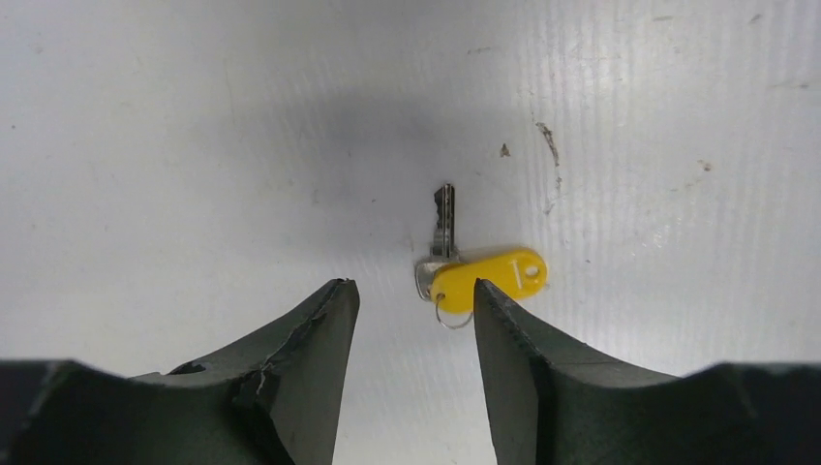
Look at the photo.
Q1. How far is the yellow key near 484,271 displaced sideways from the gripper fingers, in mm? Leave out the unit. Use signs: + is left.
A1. -28

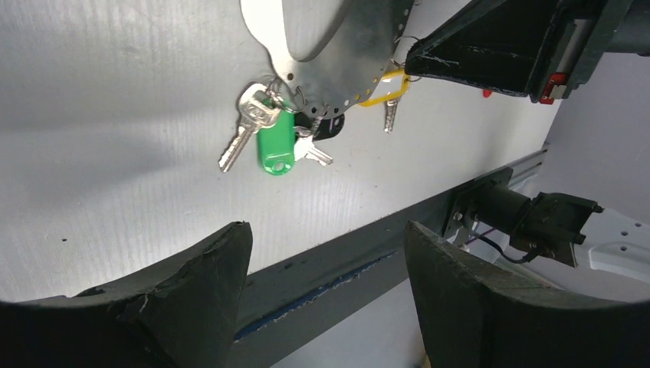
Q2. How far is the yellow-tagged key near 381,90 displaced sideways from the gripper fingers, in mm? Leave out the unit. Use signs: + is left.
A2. -40

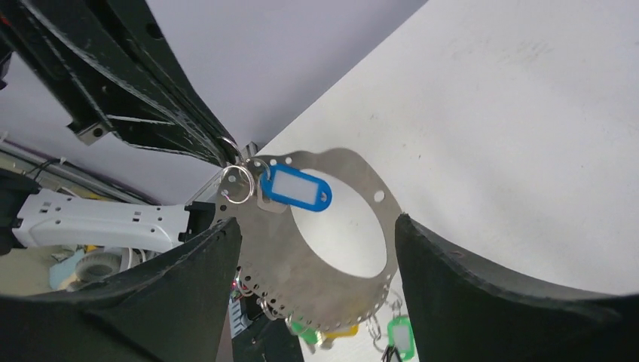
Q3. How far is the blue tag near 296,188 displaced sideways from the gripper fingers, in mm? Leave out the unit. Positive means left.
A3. 14

